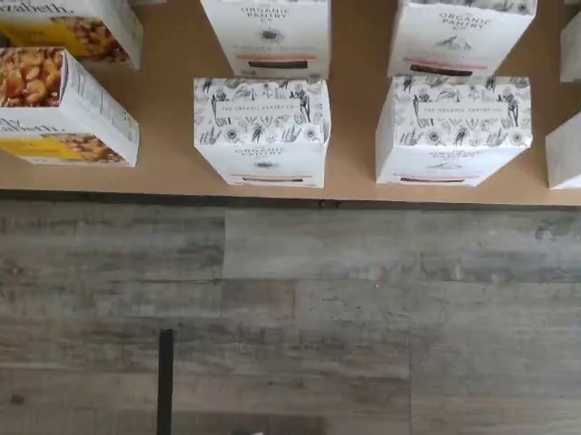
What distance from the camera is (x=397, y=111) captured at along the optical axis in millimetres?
492

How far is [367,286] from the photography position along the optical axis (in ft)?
2.367

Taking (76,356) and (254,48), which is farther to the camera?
(76,356)

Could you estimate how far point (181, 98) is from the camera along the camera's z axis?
694mm

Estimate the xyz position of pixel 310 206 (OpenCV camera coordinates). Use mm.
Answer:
(16, -29, 742)

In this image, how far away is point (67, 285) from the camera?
0.743 m

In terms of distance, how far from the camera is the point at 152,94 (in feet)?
2.284

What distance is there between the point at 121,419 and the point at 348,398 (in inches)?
11.62

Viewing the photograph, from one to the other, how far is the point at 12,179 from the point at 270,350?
1.284 feet

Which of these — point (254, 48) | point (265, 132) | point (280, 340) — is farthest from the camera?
point (280, 340)

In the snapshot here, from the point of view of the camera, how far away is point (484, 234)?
0.724 metres

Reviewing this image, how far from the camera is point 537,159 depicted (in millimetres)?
662

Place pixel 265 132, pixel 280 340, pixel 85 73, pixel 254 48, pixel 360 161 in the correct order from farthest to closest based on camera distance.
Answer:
pixel 280 340 > pixel 360 161 > pixel 254 48 > pixel 85 73 > pixel 265 132

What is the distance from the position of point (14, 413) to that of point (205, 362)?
0.857ft

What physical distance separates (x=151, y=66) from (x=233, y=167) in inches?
8.85

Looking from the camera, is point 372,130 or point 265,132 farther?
point 372,130

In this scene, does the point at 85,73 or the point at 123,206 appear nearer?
the point at 85,73

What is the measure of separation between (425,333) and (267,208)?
0.266 metres

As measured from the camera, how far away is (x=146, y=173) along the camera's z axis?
68.4 centimetres

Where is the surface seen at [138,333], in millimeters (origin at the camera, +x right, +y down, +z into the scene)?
(-212, 140, 729)

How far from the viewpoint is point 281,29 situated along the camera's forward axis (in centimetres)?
56.8

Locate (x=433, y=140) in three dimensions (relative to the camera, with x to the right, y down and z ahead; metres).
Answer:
(0.121, -0.078, 0.489)

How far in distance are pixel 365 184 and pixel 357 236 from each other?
91mm
